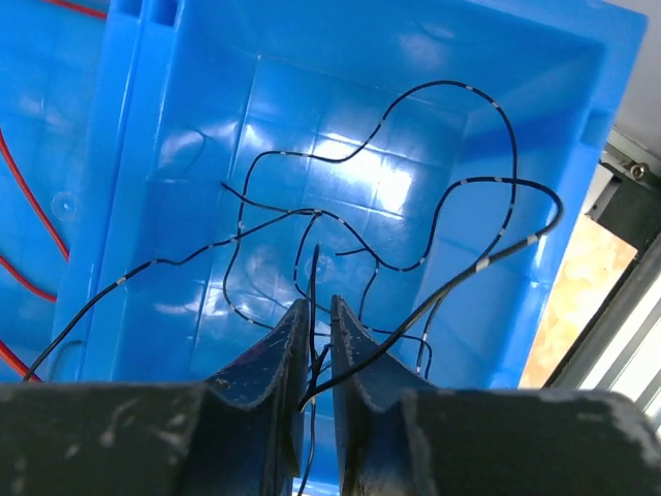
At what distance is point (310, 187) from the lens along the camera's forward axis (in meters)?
0.236

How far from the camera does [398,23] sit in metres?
0.148

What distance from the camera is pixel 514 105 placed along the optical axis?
173 millimetres

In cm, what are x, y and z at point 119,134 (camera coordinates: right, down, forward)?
(-6.7, -3.7, 12.7)

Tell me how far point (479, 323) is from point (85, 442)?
152 millimetres

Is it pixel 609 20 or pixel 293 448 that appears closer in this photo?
pixel 293 448

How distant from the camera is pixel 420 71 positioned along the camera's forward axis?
18.8cm

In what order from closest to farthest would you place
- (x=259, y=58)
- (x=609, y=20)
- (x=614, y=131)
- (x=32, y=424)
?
(x=32, y=424) → (x=609, y=20) → (x=259, y=58) → (x=614, y=131)

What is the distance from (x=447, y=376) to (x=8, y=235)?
257 mm

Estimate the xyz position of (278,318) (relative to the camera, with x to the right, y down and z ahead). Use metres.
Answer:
(-0.032, 0.041, 0.250)

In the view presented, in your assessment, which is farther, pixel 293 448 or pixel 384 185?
pixel 384 185

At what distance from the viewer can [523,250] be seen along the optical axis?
0.467 feet

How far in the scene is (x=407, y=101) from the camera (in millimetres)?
228

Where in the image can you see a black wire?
(446, 83)

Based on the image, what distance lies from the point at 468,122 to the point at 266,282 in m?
0.149

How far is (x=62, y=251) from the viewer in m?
0.238

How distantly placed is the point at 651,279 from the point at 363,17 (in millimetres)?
244

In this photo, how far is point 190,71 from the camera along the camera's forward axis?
139 millimetres
